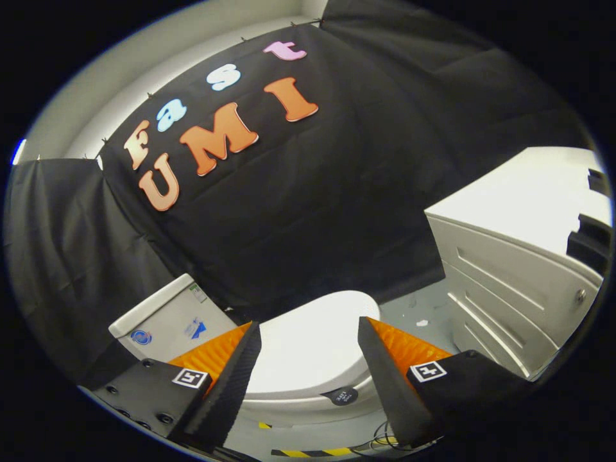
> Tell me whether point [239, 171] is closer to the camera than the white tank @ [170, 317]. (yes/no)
No.
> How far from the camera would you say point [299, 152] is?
About 95.6 centimetres.
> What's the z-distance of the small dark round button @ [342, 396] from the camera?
About 21.3 centimetres.
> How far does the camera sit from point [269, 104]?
About 89.7 centimetres.
